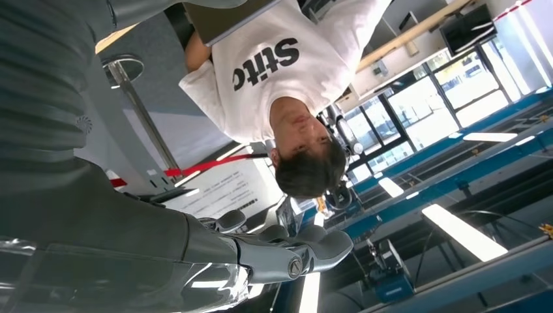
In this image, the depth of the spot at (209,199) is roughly 817 cm.
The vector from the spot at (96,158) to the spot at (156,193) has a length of 36 cm.
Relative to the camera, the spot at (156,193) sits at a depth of 144 cm.
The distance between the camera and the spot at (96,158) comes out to 146 cm.
